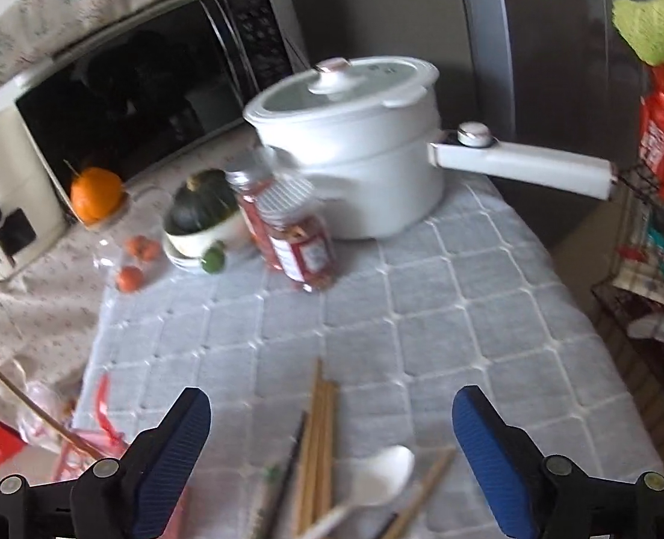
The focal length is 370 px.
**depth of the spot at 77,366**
60.0 cm

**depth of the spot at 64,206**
57.9 cm

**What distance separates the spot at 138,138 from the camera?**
52.0 cm

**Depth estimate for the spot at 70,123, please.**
43.7 cm

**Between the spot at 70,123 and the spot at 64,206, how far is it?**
21.1 cm

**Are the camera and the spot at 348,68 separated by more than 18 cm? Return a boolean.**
true

